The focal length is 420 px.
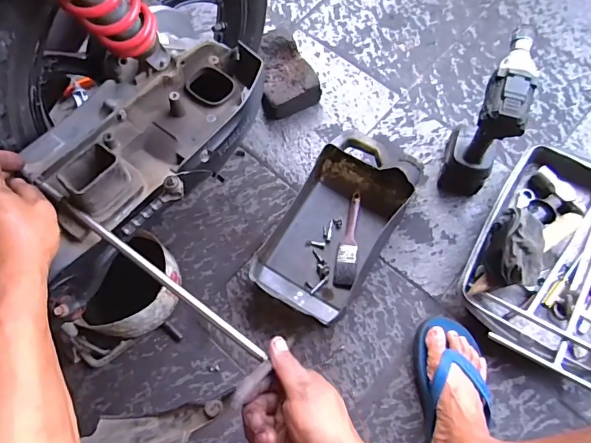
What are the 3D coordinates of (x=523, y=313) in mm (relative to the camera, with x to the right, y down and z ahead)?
(359, 145, 669)

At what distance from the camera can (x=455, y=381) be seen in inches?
24.10

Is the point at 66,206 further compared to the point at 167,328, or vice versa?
the point at 167,328

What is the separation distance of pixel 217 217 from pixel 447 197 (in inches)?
16.84

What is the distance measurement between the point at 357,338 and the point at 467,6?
0.762m

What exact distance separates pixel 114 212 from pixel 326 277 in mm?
392

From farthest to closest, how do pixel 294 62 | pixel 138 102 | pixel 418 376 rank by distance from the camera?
pixel 294 62 → pixel 418 376 → pixel 138 102

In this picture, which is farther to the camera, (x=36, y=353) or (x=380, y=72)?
(x=380, y=72)

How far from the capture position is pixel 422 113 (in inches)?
33.33

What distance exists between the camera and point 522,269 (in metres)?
0.652

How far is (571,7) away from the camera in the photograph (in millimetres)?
913

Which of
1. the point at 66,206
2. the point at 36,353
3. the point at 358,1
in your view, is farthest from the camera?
the point at 358,1

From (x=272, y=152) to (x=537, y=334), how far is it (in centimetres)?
56.0

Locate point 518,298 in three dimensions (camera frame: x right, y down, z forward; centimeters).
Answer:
(37.3, 13.0, 70.9)

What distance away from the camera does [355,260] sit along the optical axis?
73.4 centimetres

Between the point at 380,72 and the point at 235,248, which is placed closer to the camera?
the point at 235,248

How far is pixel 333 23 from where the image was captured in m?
0.936

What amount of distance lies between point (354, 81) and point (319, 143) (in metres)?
0.160

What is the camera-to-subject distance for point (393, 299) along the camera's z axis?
724 millimetres

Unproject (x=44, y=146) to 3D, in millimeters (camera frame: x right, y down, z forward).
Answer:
(-276, -82, 466)

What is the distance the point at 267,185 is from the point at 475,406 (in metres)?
0.501

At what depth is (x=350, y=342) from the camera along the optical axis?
2.311ft

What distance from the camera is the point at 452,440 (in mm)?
568
